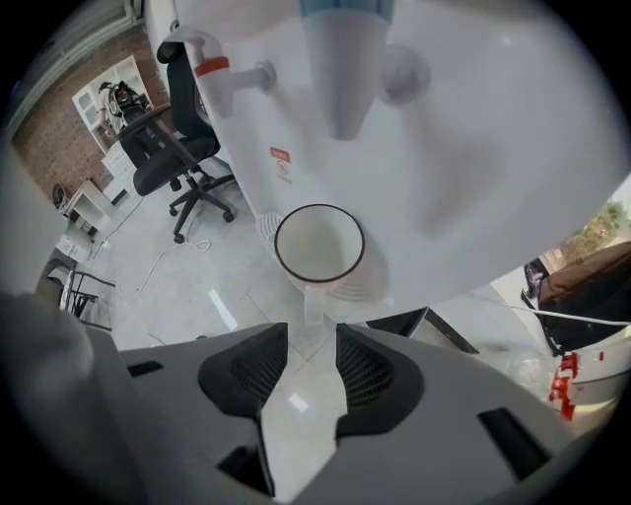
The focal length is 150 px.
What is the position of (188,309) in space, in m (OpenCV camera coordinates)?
(-0.720, 0.334, 0.664)

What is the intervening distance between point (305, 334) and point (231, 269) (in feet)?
1.678

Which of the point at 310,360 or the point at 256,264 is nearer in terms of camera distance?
the point at 310,360

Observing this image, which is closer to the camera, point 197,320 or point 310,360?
point 310,360

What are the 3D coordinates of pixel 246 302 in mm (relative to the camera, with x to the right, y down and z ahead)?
(-334, 253, 669)

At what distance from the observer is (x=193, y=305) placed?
673 millimetres

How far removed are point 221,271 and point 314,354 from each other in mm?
639

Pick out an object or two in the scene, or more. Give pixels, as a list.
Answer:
- white water dispenser [445, 168]
- blue tap [346, 69]
- red tap [212, 67]
- white cup [319, 245]

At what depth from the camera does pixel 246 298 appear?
676 mm

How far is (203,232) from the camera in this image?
877 mm

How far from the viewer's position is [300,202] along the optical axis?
169mm

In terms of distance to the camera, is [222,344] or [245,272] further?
[245,272]

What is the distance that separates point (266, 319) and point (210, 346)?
2.165 ft

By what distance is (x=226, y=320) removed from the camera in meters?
0.644

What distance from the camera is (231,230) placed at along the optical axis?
0.868 metres

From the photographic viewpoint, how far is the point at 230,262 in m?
0.764

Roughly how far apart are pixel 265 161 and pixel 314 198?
0.287 feet

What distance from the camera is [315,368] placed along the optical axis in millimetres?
543
